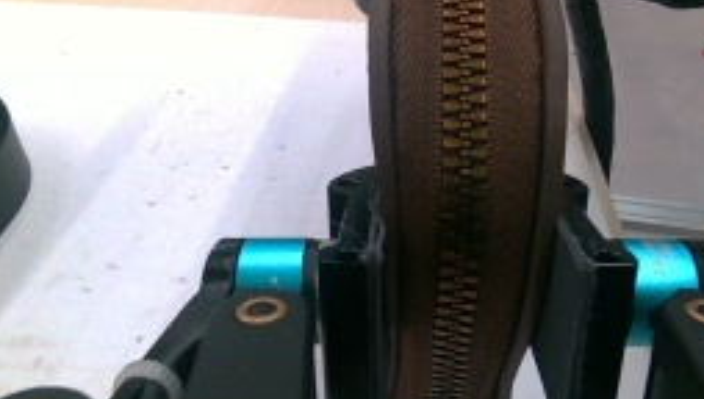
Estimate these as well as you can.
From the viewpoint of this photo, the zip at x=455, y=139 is 3.3 inches away.
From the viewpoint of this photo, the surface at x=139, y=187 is 12.3 inches away.
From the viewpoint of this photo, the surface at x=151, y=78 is 15.6 inches away.
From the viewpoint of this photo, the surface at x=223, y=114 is 14.3 inches away.
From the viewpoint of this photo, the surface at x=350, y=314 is 3.3 inches away.
